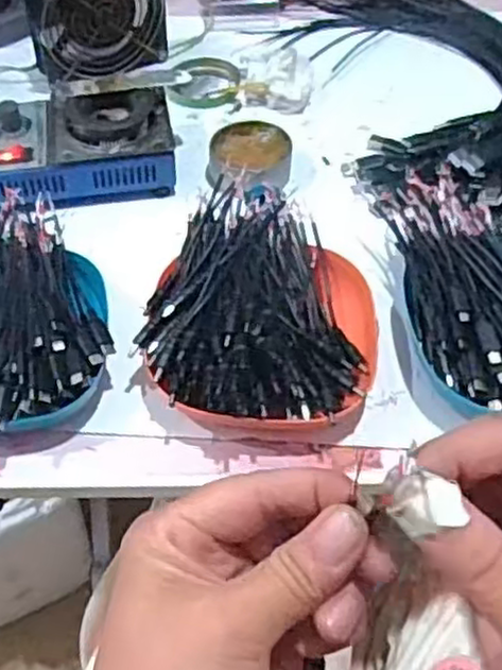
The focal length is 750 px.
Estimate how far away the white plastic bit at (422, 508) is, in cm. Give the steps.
Endpoints: (385, 511), (468, 511)
True size ≈ 2.4 cm
Apparent size = 468 - 385 = 83 px
Depth = focal length × true size / apparent size = 750 × 2.4 / 83 = 21.7 cm
